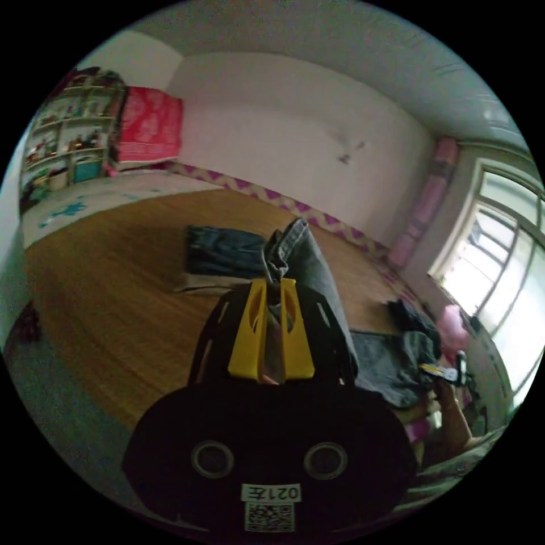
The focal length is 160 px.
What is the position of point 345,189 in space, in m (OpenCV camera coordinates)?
(0.763, -0.967, 1.514)

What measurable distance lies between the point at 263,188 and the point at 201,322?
1.679 m

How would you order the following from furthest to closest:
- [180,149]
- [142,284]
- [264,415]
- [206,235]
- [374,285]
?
1. [180,149]
2. [374,285]
3. [206,235]
4. [142,284]
5. [264,415]

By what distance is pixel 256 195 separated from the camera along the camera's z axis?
166.5cm

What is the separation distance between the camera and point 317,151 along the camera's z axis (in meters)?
1.342

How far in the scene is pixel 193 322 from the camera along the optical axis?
1.103 feet

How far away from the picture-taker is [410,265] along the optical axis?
143.9 cm

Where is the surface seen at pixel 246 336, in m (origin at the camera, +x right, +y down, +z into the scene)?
(-0.015, 0.030, 0.076)

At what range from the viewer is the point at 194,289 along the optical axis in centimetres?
38.5

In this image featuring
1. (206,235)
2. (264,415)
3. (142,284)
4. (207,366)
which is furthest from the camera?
(206,235)

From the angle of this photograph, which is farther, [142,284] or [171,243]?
[171,243]

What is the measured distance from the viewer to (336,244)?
1413 mm

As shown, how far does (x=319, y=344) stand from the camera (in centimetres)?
7.2

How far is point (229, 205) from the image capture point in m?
1.147

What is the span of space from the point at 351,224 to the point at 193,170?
2.004 meters

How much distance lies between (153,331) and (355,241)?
2.035m

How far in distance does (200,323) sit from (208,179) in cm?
186.8

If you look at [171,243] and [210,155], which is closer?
[171,243]

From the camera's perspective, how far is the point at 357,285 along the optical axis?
0.885 m

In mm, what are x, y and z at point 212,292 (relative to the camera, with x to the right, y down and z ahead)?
(-174, 42, 411)

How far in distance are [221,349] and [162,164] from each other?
2.369 metres

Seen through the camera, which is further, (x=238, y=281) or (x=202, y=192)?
(x=202, y=192)

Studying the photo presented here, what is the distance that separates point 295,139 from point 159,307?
1858 mm
